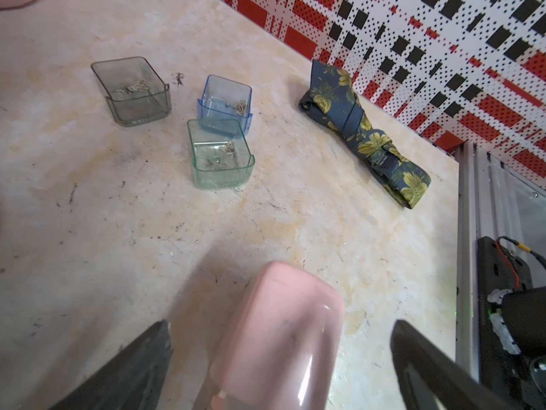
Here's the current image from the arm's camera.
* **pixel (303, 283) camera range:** 12.5 cm.
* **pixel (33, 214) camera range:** 17.5 cm.
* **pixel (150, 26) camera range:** 31.2 cm.
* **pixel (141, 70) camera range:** 24.5 cm.
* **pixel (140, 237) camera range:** 18.9 cm.
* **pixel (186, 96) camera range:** 27.4 cm.
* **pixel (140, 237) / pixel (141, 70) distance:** 17.0 cm.
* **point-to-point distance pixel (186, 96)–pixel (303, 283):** 24.8 cm.
